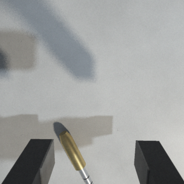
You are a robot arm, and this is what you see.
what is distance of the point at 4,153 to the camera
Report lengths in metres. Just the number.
0.182
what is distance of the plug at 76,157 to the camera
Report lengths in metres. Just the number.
0.167
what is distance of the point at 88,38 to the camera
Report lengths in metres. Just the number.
0.147
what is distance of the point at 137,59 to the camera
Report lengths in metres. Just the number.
0.150
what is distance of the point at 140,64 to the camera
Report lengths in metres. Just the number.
0.152
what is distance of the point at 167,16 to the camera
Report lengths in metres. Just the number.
0.140
